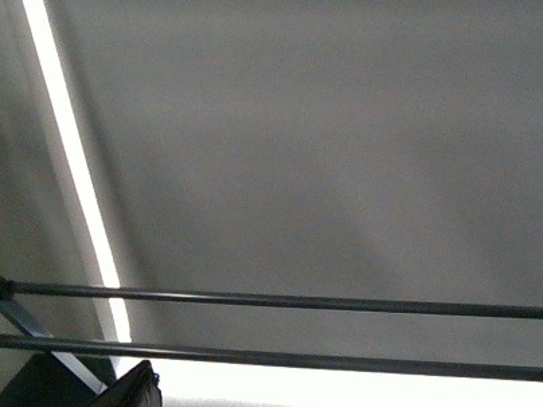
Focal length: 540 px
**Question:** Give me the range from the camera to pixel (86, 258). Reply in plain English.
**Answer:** Roughly 154 centimetres from the viewpoint.

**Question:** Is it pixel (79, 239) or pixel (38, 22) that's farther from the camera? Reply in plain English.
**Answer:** Pixel (79, 239) sits farther back.

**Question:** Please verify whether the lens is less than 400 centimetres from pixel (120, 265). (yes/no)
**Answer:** Yes

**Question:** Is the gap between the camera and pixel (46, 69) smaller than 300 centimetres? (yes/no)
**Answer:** Yes

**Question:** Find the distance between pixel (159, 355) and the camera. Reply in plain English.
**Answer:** That's 92 centimetres.

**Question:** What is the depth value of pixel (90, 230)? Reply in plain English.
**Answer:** Approximately 152 centimetres.

